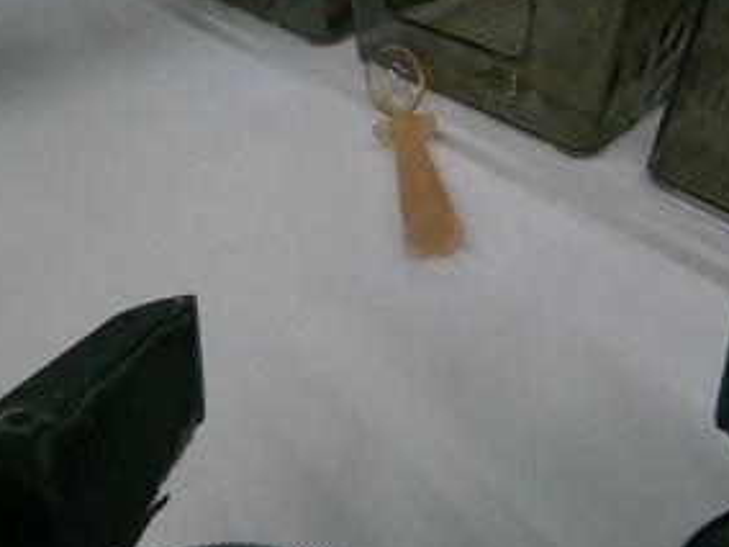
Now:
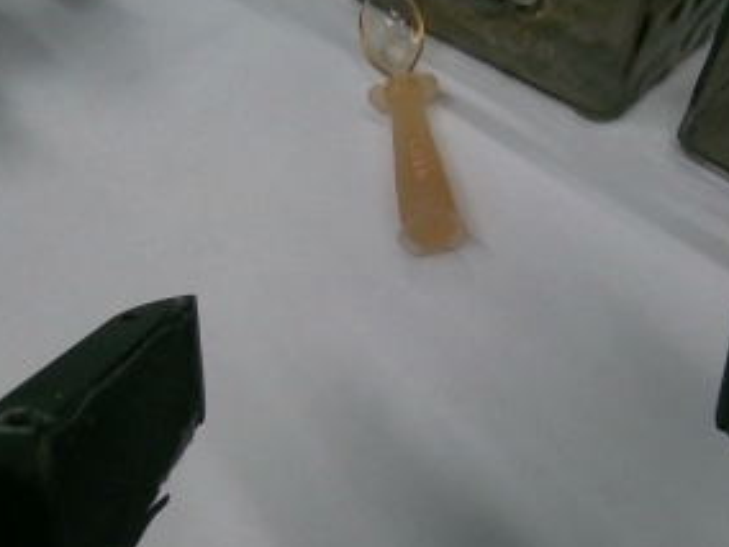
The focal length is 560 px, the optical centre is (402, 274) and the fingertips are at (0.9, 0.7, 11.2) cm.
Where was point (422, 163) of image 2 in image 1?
[424, 177]
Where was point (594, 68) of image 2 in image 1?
[573, 109]
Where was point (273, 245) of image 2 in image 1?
[282, 248]
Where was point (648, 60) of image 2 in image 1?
[618, 107]
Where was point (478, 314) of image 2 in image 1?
[475, 306]
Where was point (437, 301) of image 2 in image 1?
[437, 295]
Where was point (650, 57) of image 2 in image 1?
[620, 106]
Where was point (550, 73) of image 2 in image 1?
[535, 116]
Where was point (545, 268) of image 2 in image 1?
[535, 270]
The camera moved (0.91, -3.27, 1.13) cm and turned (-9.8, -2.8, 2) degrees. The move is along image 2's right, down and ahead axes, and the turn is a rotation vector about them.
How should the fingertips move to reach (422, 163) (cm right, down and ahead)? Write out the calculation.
Match in image 1: (424, 177)
Lens distortion: small
Without the rotation = (424, 177) rotated by (9.8, 2.8, -2) degrees = (448, 73)
Parallax in y = 73 - 163 = -90 px
Pixels from centre = 73 - 274 = -201 px
Depth = (focal length * move down - pixels from centre * move ahead) / parallax = (560 * (-3.27) - (-201) * 1.13) / (-90) = (-1831.2 - (-227.13)) / (-90) = -1604.07 / (-90) = 17.8 cm
Right of the camera = (x - centre x) * depth / focal length = (422 - 402) * 17.8 / 560 = 0.6 cm
Down from the camera = (y - centre y) * depth / focal length = (163 - 274) * 17.8 / 560 = -3.5 cm
From the fingertips = (right, down, depth) - fingertips = (0.6, -3.5, 17.8) - (0.9, 0.7, 11.2) = (-0.3, -4.2, 6.6) cm
Between the fingers? no
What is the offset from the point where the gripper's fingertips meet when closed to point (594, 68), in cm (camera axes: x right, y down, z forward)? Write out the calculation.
Match in image 1: (573, 109)
Lens distortion: small
Without the rotation = (573, 109) rotated by (9.8, 2.8, -2) degrees = (609, -13)
Parallax in y = -13 - 68 = -81 px
Pixels from centre = -13 - 274 = -287 px
Depth = (focal length * move down - pixels from centre * move ahead) / parallax = (560 * (-3.27) - (-287) * 1.13) / (-81) = (-1831.2 - (-324.31)) / (-81) = -1506.89 / (-81) = 18.6 cm
Right of the camera = (x - centre x) * depth / focal length = (594 - 402) * 18.6 / 560 = 6.4 cm
Down from the camera = (y - centre y) * depth / focal length = (68 - 274) * 18.6 / 560 = -6.8 cm
From the fingertips = (right, down, depth) - fingertips = (6.4, -6.8, 18.6) - (0.9, 0.7, 11.2) = (5.5, -7.5, 7.4) cm
Between the fingers? no
